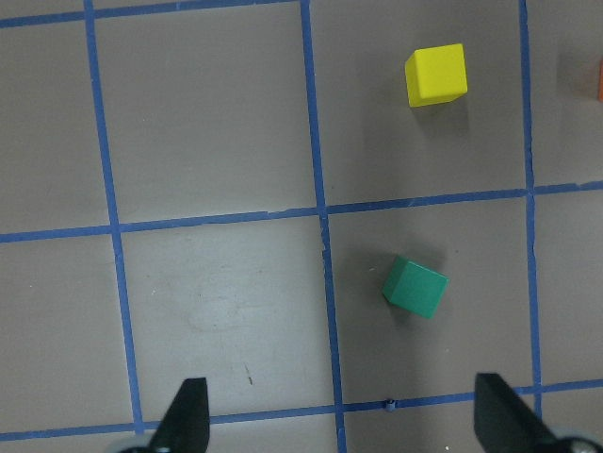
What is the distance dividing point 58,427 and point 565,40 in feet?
2.429

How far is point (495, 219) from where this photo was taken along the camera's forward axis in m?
0.506

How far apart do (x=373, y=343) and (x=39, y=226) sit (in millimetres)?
409

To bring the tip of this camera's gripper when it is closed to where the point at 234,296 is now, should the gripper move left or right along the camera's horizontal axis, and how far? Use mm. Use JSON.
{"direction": "left", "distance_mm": 94}

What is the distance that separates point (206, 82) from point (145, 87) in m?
0.068

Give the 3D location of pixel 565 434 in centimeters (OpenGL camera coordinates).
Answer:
(31.8, -25.0, -52.8)

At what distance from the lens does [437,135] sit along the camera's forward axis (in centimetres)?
49.7

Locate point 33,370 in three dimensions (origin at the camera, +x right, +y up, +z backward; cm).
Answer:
(-31.9, -16.7, -51.3)

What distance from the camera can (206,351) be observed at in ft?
1.686

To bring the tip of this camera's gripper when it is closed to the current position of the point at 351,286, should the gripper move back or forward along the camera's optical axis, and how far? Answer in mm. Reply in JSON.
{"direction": "forward", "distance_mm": 350}

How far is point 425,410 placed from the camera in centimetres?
52.3

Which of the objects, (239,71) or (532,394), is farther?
(532,394)

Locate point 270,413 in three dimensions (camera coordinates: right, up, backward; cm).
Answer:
(-4.0, -22.1, -52.1)

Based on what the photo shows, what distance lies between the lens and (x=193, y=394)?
0.132 metres

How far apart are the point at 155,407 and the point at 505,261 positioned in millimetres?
446

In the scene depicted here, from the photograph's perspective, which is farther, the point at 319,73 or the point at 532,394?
the point at 532,394

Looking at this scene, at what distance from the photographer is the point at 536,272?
0.512 meters

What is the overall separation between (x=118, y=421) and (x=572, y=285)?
1.841 feet

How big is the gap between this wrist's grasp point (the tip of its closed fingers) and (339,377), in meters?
0.379

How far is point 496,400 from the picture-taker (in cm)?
12.9

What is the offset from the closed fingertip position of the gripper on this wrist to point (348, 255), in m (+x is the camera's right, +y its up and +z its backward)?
(0.039, 0.026, -0.347)

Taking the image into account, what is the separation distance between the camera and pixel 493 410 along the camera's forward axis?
0.428 feet

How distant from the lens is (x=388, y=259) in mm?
508

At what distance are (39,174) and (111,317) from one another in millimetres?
182
